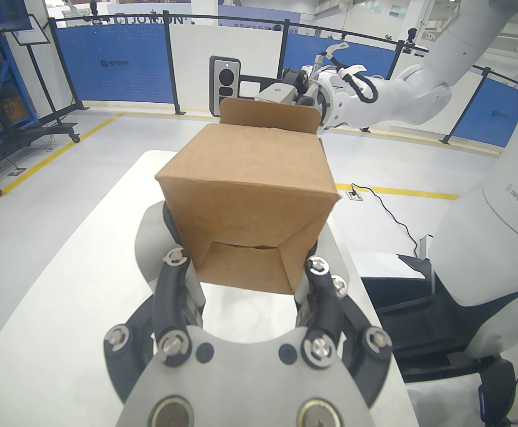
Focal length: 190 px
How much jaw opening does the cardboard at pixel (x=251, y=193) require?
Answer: 7.4cm.
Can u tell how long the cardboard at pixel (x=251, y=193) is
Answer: 11.5cm.
